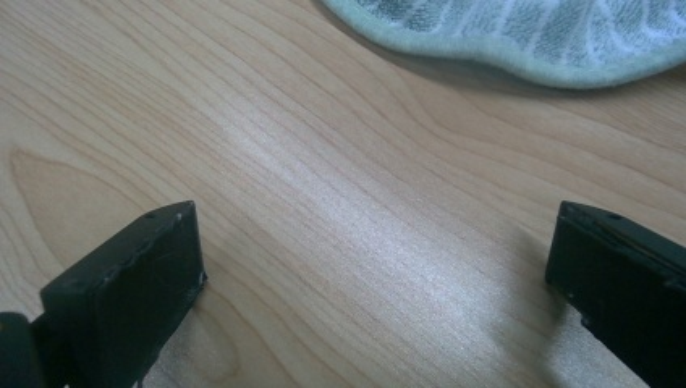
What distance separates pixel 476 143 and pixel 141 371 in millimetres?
106

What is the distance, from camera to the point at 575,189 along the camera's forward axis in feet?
0.350

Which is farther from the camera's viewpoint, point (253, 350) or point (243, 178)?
point (243, 178)

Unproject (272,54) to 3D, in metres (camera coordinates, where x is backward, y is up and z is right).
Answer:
(-0.130, 0.052, -0.026)

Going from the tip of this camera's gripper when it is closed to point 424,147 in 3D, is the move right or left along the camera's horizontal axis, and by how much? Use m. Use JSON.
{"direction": "right", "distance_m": 0.018}

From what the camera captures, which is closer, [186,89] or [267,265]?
[267,265]

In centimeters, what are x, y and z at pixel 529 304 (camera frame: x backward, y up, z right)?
(-9.3, -3.0, 5.0)

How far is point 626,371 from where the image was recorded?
8.7cm

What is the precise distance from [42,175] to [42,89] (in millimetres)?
37

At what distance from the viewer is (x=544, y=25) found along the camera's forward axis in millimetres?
121

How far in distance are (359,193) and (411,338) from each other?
0.140 feet

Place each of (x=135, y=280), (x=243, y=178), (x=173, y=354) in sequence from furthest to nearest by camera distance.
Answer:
(x=243, y=178)
(x=173, y=354)
(x=135, y=280)

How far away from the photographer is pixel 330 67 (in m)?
0.127

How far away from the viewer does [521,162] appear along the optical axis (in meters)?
0.111

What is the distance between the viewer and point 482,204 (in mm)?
105

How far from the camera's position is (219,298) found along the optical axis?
0.306 ft

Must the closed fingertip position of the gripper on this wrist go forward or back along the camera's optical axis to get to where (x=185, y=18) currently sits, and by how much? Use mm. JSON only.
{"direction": "forward", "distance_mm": 26}

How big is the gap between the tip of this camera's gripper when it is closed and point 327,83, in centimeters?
4.9

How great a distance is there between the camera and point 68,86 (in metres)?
0.124

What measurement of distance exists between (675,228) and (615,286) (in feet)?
0.188

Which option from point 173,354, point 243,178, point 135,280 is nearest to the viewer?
point 135,280

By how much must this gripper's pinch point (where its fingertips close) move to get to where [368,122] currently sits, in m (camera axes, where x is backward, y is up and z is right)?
(-0.005, 0.030, 0.000)

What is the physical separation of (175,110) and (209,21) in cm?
4.4

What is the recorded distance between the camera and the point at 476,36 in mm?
118

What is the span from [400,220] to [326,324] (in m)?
0.035

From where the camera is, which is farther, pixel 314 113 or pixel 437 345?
pixel 314 113

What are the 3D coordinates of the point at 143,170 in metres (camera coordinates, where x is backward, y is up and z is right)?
(-0.110, 0.007, -0.062)
